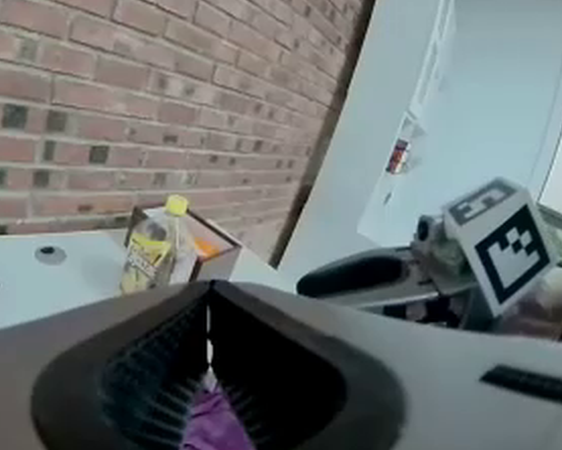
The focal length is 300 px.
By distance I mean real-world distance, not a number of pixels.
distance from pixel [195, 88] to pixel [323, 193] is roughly 79.8 cm
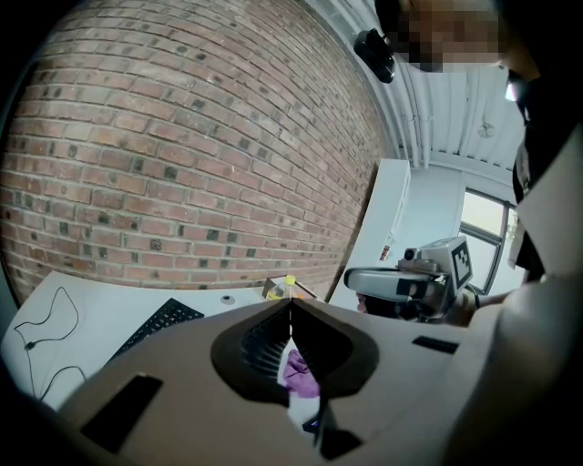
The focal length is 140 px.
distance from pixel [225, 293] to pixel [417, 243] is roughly 245.6 cm
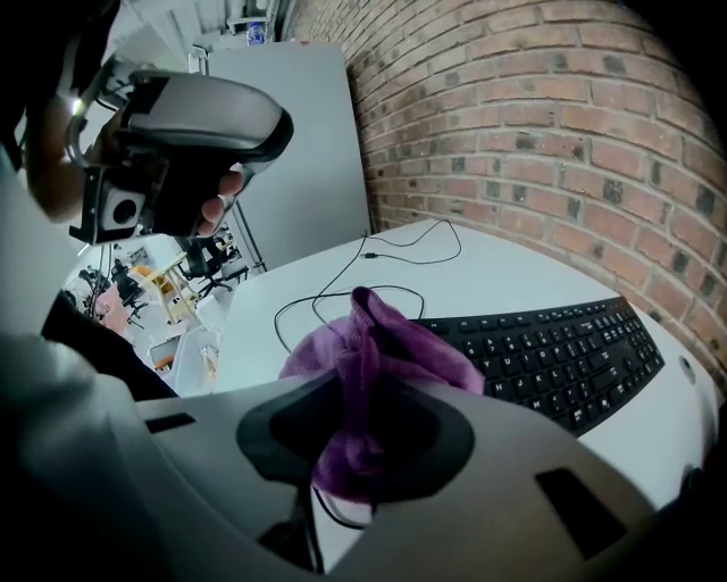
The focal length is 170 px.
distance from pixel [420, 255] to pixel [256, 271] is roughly 59.0 cm
